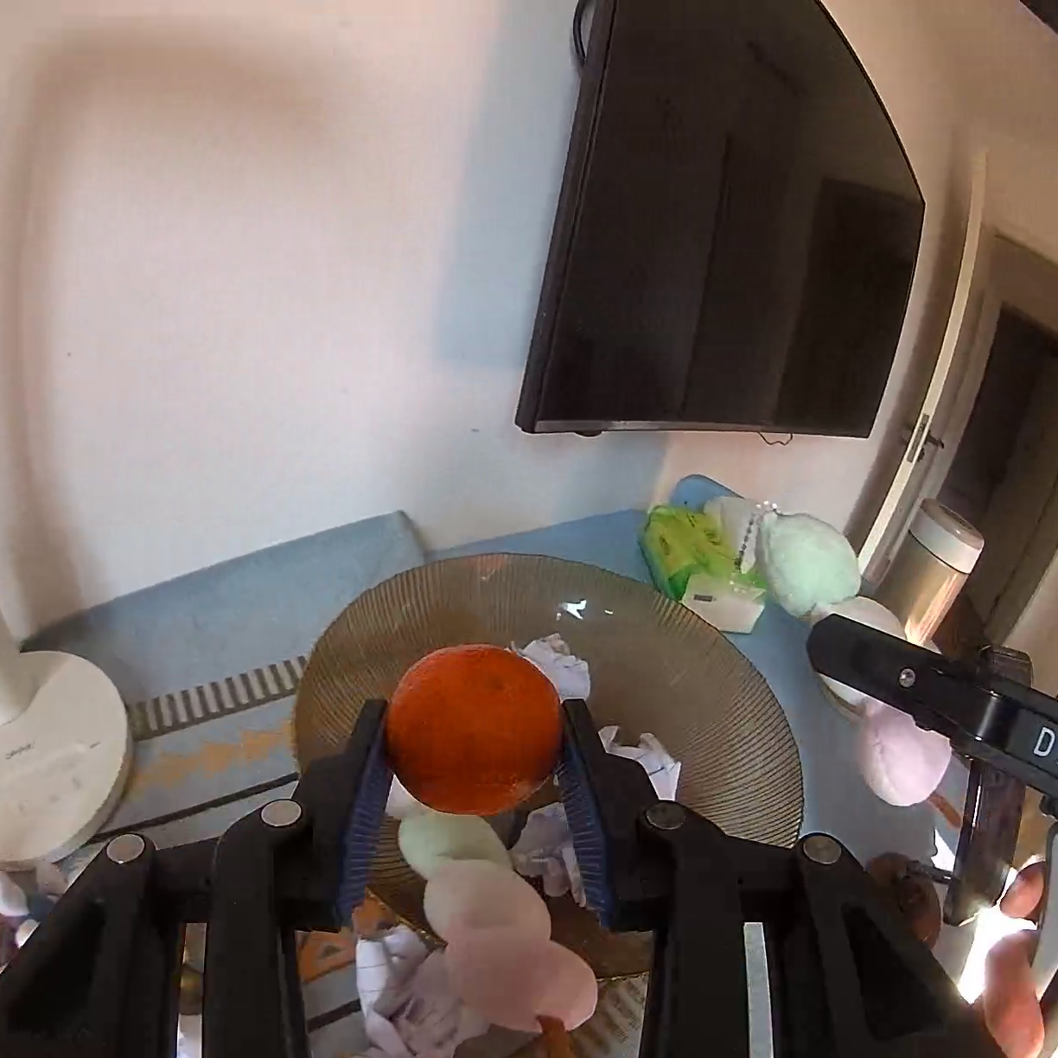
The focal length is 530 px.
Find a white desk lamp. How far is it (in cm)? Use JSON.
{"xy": [41, 778], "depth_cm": 20.4}
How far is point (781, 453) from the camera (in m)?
0.84
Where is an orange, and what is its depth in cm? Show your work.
Pixel: (474, 719)
Endpoints: (386, 729), (561, 729)
Size in pixels = 561 − 386 = 175 px
Real size ≈ 3.6 cm
Distance = focal length × real size / size in pixels = 530 × 3.6 / 175 = 10.9 cm
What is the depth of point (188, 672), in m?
0.31
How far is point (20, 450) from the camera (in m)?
0.23
